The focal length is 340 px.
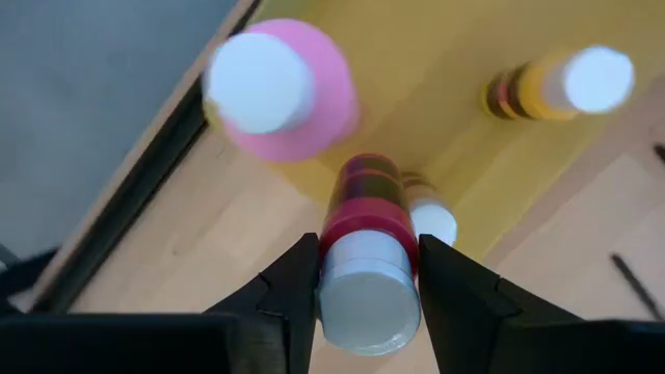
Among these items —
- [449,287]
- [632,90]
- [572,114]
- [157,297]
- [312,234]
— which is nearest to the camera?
[449,287]

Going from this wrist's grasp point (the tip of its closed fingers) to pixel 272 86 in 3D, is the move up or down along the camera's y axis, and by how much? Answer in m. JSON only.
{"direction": "up", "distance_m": 0.048}

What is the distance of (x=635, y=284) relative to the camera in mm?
251

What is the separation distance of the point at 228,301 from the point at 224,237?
22.8cm

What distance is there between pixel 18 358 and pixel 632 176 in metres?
0.32

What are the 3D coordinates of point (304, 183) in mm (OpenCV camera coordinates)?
(-24, -5, 260)

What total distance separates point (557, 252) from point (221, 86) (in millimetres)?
268

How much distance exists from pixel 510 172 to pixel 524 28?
99 mm

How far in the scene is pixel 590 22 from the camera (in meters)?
0.22

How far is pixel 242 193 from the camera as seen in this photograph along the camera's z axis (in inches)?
10.65

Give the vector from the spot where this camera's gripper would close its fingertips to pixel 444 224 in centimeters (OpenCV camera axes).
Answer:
(4.1, -0.3, 4.9)

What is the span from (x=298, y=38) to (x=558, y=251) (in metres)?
0.25

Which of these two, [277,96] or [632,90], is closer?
[277,96]

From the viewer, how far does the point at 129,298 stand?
0.30 meters

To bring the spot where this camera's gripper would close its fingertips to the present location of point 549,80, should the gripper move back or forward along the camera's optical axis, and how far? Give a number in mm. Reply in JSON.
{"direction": "forward", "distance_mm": 43}

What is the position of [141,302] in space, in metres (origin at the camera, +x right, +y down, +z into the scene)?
(-0.175, 0.102, 0.301)

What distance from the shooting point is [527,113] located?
181 millimetres

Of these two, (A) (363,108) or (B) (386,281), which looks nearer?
(B) (386,281)

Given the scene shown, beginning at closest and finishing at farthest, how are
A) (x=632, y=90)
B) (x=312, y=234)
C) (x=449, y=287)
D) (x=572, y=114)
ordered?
(x=449, y=287)
(x=312, y=234)
(x=572, y=114)
(x=632, y=90)

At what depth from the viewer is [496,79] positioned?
21.7 centimetres

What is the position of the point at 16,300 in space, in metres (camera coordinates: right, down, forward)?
(-0.282, 0.098, 0.295)

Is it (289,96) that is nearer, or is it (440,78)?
(289,96)

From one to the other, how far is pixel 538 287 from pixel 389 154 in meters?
0.16

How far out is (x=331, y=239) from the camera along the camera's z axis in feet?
0.33

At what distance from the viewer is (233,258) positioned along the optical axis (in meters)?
0.28

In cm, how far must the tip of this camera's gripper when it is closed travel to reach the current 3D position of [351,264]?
2.6

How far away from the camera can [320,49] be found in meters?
0.11
